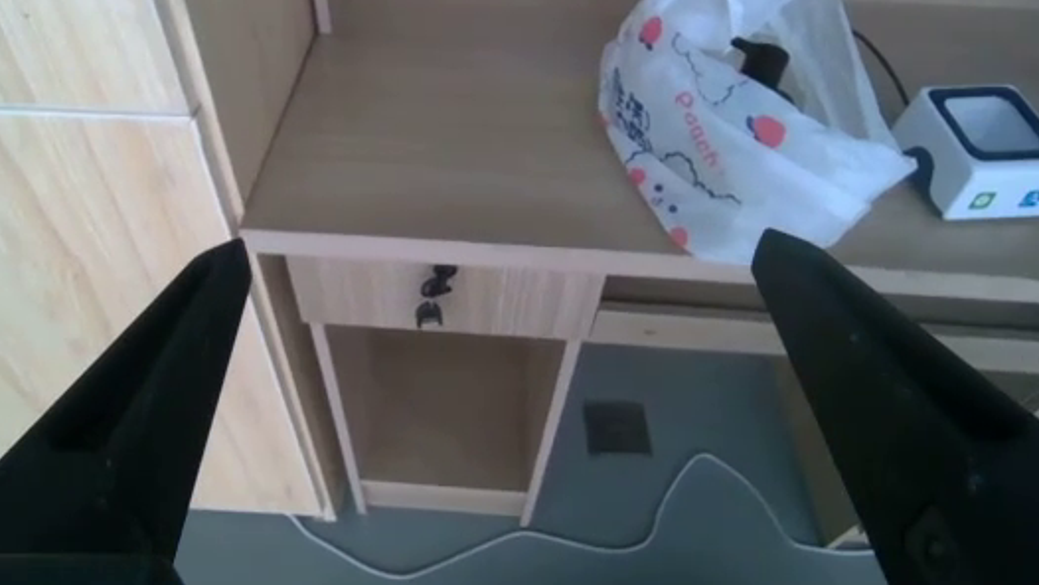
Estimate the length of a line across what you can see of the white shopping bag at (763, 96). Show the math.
Real size ≈ 22.2 cm
Endpoints: (621, 159), (858, 55)
Size in pixels = √((858 - 621)² + (159 - 55)²) = 259 px
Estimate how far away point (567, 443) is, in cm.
105.9
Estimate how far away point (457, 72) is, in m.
0.638
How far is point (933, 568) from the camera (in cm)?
8.2
